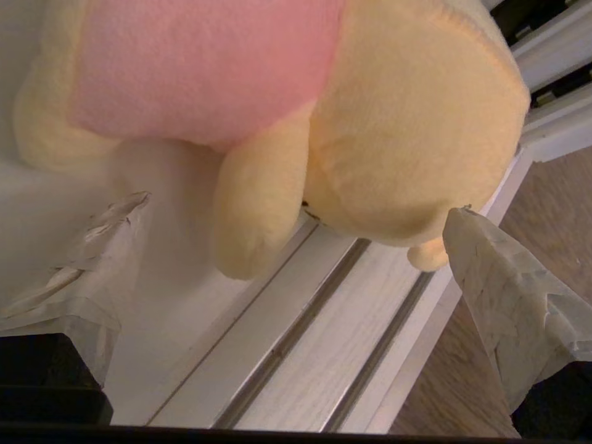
[request] Straight-line distance, pixel (198, 41) to pixel (378, 199), in cm? Use a full sentence.
[reply] The straight-line distance between pixel (198, 41) and pixel (378, 199) is 7.2 cm.
[request] What's the distance between pixel (560, 260) and pixel (544, 333), in cm? Use a full sentence.
[reply] Measured point to point, pixel (560, 260) and pixel (544, 333) are 35.6 cm apart.
[request] Depth of pixel (544, 333) from the viewer, in cm? Use a full sentence.
[reply] The distance between the lens and pixel (544, 333) is 8.8 cm.
[request] What is the distance between the camera and pixel (378, 199), in cm? Use a full sentence.
[reply] Relative to the camera, pixel (378, 199) sits at a depth of 13.3 cm.
[request] how far apart pixel (430, 118) and pixel (115, 212)
Report lengths in cm. Use a full sentence.
[reply] The 3D distance between pixel (430, 118) and pixel (115, 212) comes to 10.1 cm.
[request] From the camera's point of view, is pixel (430, 118) more than 23 cm away? (yes/no)
[reply] no
[request] How far away does pixel (507, 62) sit from the point where this was shot, in cm? Use a full sentence.
[reply] In this image, the depth of pixel (507, 62) is roughly 14.1 cm.
[request] which of pixel (560, 260) and pixel (115, 212) does the camera see from farther away
Use a full sentence.
[reply] Looking at pixel (560, 260) and pixel (115, 212), the one further back is pixel (560, 260).
